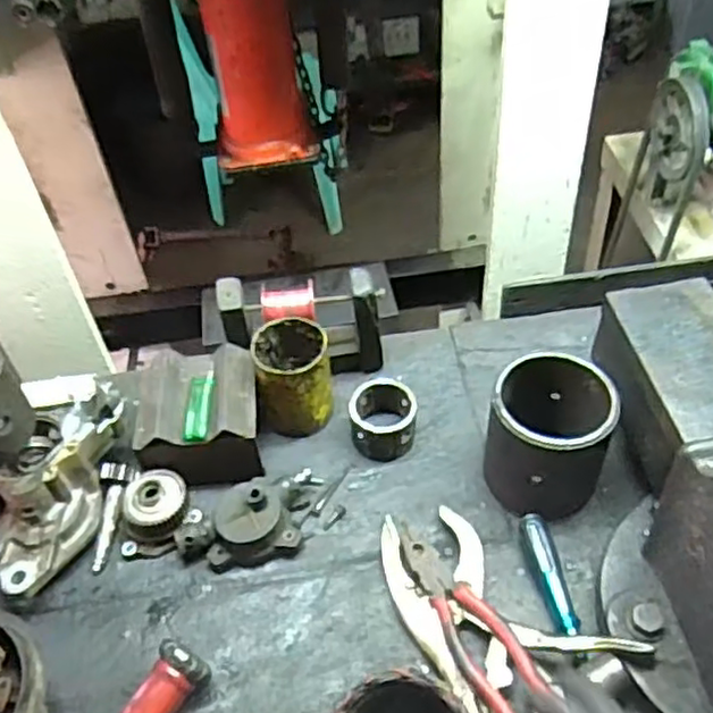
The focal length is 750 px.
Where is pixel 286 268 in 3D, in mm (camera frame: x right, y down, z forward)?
(-148, -186, 1588)

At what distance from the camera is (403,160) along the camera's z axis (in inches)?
111.25

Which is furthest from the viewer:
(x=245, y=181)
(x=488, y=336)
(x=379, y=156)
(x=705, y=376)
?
(x=379, y=156)

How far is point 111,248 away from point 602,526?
3.028 feet

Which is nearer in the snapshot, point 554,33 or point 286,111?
point 554,33

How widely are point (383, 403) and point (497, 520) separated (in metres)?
0.174

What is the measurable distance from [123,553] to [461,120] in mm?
804

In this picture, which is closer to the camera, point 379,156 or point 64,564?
point 64,564

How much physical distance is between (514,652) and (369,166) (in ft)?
7.841

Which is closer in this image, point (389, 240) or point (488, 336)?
point (488, 336)

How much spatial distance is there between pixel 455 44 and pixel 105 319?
0.759 m

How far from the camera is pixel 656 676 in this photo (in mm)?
600

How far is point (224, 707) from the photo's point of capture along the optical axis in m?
0.641

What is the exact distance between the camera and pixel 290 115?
932 millimetres

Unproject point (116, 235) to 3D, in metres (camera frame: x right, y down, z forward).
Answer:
(-0.404, -0.203, 1.261)

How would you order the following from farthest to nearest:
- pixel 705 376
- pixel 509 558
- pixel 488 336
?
1. pixel 488 336
2. pixel 509 558
3. pixel 705 376

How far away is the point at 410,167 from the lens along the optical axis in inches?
109.15

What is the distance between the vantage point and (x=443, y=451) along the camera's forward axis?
31.45 inches

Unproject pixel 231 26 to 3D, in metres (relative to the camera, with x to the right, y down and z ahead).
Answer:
(-0.141, -0.370, 0.842)

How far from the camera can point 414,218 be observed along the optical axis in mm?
2618

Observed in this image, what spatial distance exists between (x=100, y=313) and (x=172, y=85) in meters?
1.354

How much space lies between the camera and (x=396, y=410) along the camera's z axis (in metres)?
0.816

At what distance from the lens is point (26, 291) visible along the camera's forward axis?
3.129 ft
